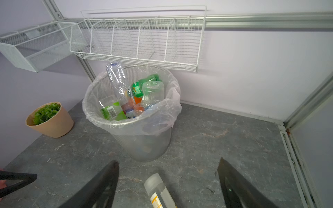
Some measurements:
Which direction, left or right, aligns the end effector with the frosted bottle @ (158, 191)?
Left.
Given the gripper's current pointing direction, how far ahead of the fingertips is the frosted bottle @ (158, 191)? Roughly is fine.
Roughly 14cm.
